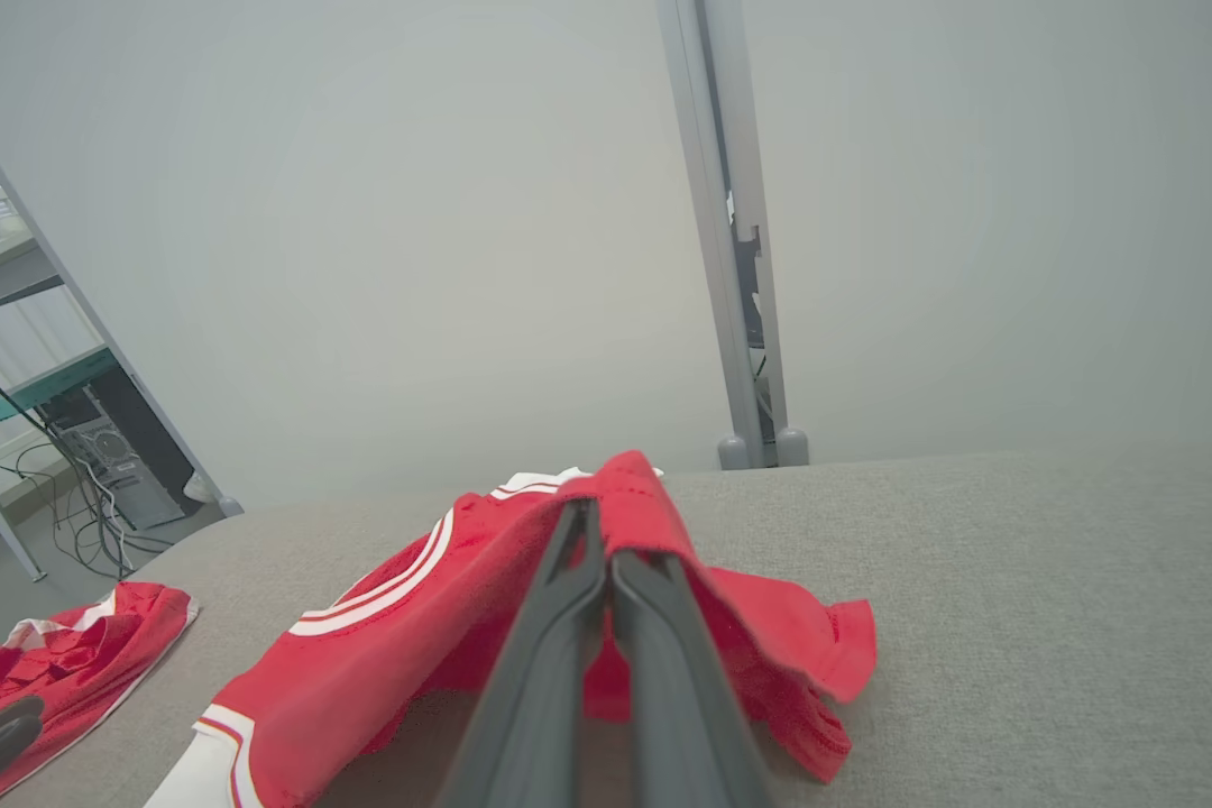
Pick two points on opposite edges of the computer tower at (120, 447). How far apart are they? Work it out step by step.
Physical span ≈ 36.4 cm
Opposite edges: (78, 387), (172, 520)
Span in the image = √((172 − 78)² + (520 − 387)²) = 163 px
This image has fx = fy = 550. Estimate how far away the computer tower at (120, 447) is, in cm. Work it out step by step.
Distance = focal length × physical span / span in the image = 550 × 36.4 / 163 = 122.8 cm
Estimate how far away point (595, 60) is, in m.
0.54
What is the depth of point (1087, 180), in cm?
48.1
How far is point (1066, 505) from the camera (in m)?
0.32
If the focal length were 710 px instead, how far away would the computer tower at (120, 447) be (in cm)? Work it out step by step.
Distance = focal length × physical span / span in the image = 710 × 36.4 / 163 = 158.6 cm
